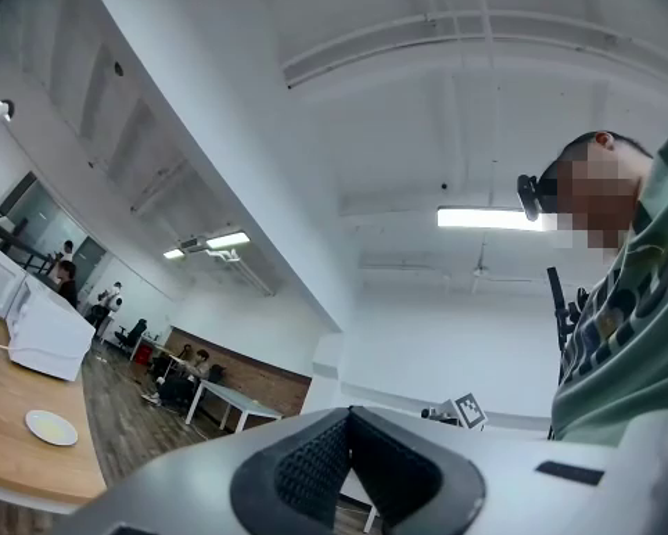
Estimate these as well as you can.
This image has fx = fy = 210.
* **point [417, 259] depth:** 2.87 m
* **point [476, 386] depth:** 1.87 m
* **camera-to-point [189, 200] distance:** 3.73 m
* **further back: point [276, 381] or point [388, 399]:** point [276, 381]
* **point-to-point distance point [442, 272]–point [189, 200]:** 4.67 m
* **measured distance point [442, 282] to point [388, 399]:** 1.78 m
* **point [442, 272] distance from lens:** 2.62 m
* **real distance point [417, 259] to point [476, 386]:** 1.82 m
